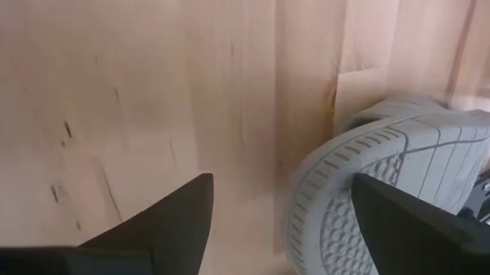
Operator: How far apart sideways are the gripper tips and the grey slide, and in what direction in millimeters? Tell me briefly.
Robot: Close to 61mm to the right.
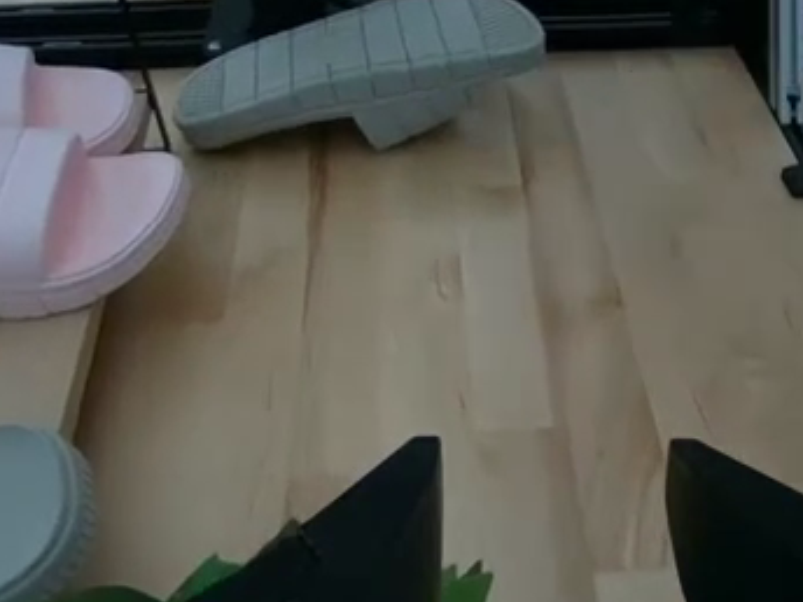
Operator: How far apart sideways are the gripper tips and the grey slide at [381, 66], and in what direction in millimeters? Tell me briefly.
Robot: Close to 79mm to the left.
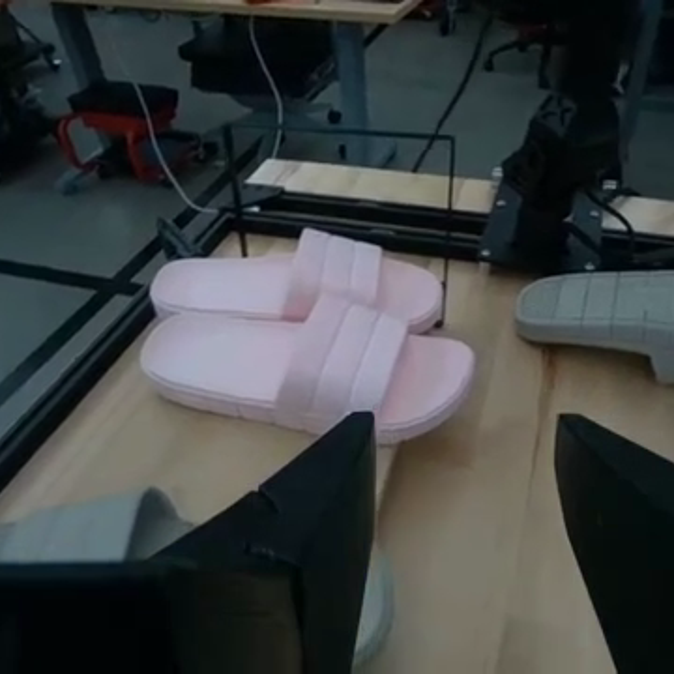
Operator: How far apart sideways are the gripper tips and the pink slide at [268, 287], and in what direction in millimeters? Tell me briefly.
Robot: Close to 133mm to the left.
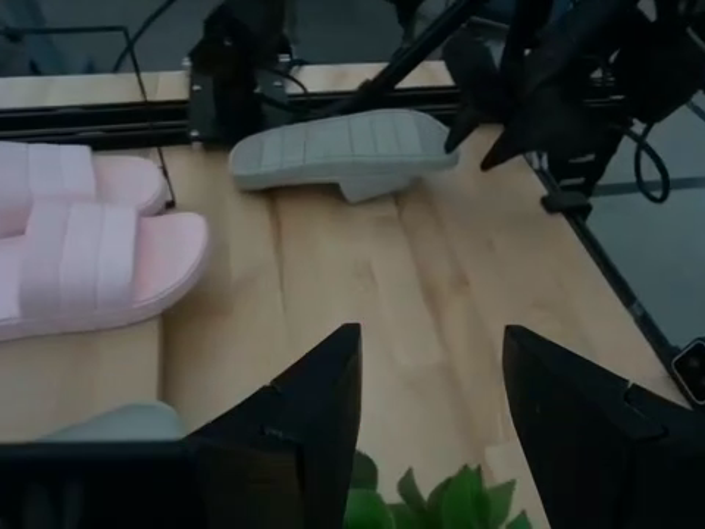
Operator: How far apart sideways are the gripper tips and the grey slide at [366, 152], and in what direction in millimeters? Tell me briefly.
Robot: Close to 38mm to the left.
